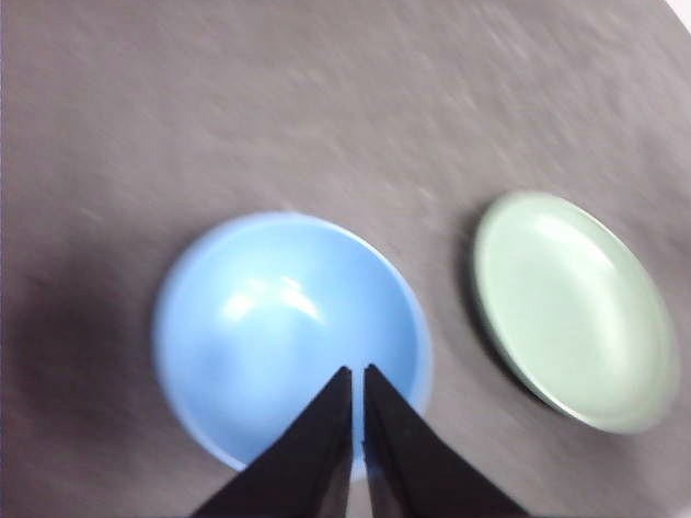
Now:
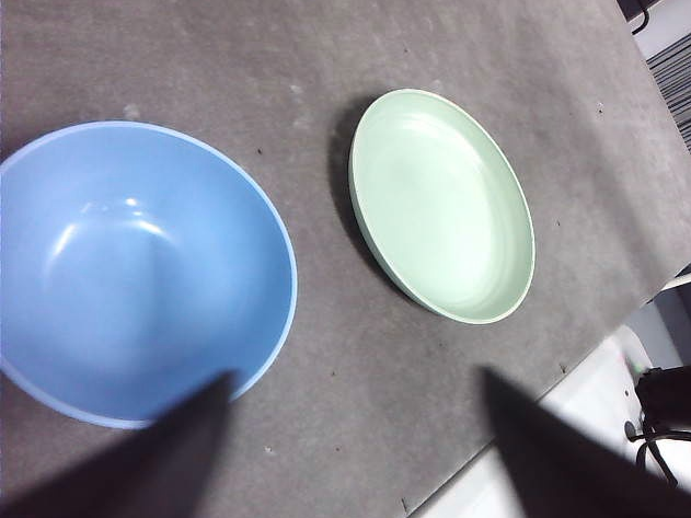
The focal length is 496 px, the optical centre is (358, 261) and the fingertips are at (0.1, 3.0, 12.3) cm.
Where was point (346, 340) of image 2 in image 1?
[464, 429]
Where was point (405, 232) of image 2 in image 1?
[529, 329]
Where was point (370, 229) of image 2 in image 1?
[497, 324]
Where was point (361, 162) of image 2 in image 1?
[490, 262]
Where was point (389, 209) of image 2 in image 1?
[513, 306]
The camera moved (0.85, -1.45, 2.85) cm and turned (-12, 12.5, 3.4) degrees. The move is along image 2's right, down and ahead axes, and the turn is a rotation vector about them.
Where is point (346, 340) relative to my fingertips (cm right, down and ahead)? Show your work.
Match in image 1: (464, 429)
Lens distortion: small
Corrected for the turn = (464, 429) rotated by (12, -12.5, -3.4) degrees = (358, 314)
Shift in y = 314 - 340 = -26 px
Pixels from centre = 314 - 261 = 53 px
Depth = (focal length * move down - pixels from centre * move ahead) / shift = (496 * (-1.45) - 53 * 2.85) / (-26) = (-719.2 - 151.05) / (-26) = -870.25 / (-26) = 33.5 cm
Right of the camera = (x - centre x) * depth / focal length = (346 - 358) * 33.5 / 496 = -0.8 cm
Down from the camera = (y - centre y) * depth / focal length = (340 - 261) * 33.5 / 496 = 5.3 cm
From the fingertips = (right, down, depth) - fingertips = (-0.8, 5.3, 33.5) - (0.1, 3.0, 12.3) = (-0.9, 2.3, 21.2) cm
Would closing now pinch that exact spot? no
